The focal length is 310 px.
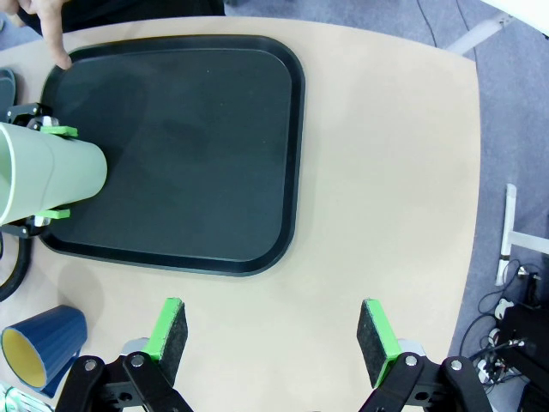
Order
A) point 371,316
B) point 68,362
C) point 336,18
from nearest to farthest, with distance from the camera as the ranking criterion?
point 371,316
point 68,362
point 336,18

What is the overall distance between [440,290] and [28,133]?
1.547 ft

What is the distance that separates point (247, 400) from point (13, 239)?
41.1 centimetres

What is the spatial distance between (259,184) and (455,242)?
25.5 centimetres

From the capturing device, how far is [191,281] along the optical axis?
1.136 feet

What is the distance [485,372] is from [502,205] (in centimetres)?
84.1

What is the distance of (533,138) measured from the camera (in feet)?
3.767

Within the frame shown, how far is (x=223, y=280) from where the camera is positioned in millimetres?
347

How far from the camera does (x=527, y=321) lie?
99.2cm

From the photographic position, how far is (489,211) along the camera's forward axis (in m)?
1.186

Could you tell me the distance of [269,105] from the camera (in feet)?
1.069

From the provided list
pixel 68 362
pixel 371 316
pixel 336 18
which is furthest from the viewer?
pixel 336 18

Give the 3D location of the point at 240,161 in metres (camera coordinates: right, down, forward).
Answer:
(-0.037, -0.057, 0.331)

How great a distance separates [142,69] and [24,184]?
212mm

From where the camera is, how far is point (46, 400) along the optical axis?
14.45 inches

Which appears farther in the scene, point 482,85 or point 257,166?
point 482,85

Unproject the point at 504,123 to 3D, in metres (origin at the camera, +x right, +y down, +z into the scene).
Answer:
(1.095, -0.435, 1.139)

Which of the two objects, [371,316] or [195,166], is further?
[195,166]

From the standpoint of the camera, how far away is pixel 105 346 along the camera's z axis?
355 millimetres

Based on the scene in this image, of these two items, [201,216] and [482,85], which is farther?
[482,85]

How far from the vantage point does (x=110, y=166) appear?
330 mm

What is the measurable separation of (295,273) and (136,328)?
215 millimetres

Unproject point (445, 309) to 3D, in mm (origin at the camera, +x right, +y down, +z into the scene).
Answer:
(227, 126, 356)
